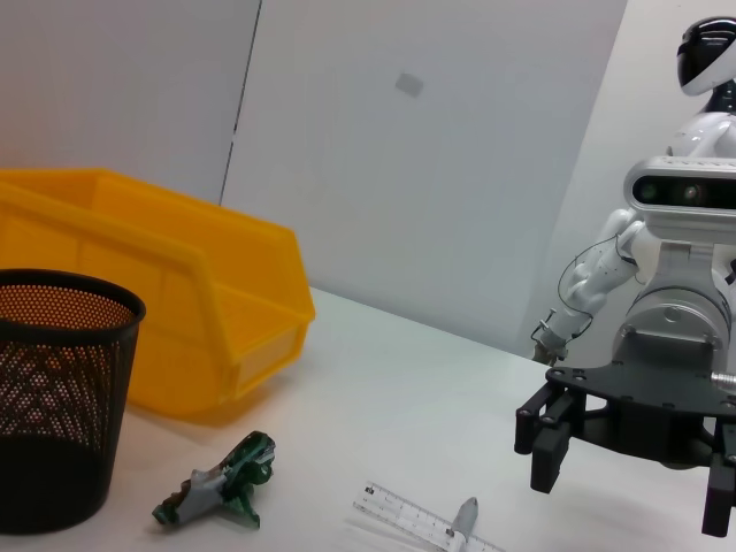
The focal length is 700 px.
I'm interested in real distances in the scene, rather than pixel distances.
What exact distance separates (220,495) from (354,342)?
1.176ft

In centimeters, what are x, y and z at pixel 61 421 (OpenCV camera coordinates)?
(-13.7, 6.5, 32.4)

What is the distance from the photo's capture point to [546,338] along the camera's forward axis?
212.8cm

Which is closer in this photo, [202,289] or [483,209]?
[202,289]

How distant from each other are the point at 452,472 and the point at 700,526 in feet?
0.624

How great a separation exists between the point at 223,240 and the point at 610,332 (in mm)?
2165

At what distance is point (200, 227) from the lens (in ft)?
1.884

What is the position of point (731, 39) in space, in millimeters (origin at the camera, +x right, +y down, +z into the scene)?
(1018, -657, 1932)

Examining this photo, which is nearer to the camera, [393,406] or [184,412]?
[184,412]

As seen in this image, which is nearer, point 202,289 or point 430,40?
point 202,289

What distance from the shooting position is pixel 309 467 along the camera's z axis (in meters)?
0.460

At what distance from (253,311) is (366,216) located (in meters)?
0.331

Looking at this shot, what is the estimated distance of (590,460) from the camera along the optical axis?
58.3 centimetres

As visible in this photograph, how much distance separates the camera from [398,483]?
18.34 inches

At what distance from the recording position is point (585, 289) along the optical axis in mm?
1998

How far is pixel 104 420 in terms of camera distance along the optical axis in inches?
13.42

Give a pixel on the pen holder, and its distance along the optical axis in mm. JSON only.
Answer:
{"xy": [52, 403], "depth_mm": 319}

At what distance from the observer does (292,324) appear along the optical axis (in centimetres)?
53.8
